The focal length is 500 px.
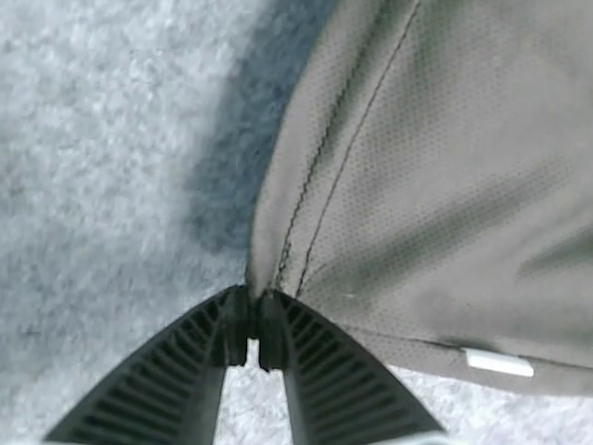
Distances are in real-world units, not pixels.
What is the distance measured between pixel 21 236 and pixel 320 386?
0.098m

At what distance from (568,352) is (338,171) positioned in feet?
0.293

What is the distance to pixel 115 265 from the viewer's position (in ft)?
0.482

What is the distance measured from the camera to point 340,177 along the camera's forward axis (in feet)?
0.445

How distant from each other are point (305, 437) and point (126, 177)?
3.53 inches

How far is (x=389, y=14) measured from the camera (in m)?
0.130

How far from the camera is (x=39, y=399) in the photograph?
15.2 cm

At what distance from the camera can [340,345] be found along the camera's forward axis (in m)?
0.103

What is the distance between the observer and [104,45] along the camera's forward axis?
0.440ft

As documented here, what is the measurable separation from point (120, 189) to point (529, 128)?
116mm

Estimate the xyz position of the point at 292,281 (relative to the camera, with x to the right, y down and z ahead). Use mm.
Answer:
(-1, 16, 141)

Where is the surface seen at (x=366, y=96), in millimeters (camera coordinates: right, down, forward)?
(19, -33, 132)

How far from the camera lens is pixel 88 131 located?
0.138 metres

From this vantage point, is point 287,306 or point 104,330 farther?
point 104,330

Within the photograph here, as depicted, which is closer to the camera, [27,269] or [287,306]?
[287,306]

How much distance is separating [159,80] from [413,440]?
0.358ft

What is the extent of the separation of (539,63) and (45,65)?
5.25 inches

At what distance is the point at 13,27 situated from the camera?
0.130 meters

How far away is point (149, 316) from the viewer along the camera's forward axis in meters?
0.151

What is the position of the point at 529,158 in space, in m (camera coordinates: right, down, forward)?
(0.065, -0.018, 0.141)
